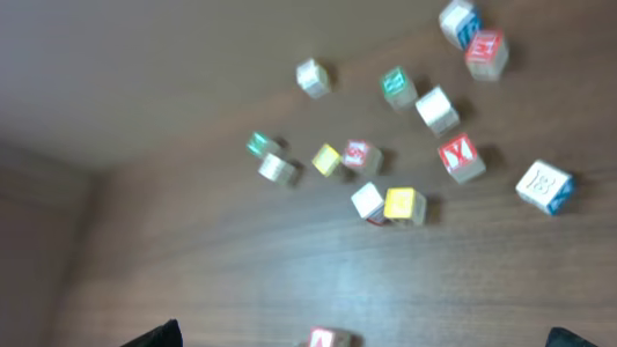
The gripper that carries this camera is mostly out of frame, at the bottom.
Operator: Relative to my gripper, is the small wooden cube seen at (544, 189) on the left or the right?
Robot: right
Operator: How far forward along the gripper's axis does the small wooden cube seen at (544, 189) sit relative to the gripper's fingertips (cm)? Leave out the unit.
Robot: 21.3
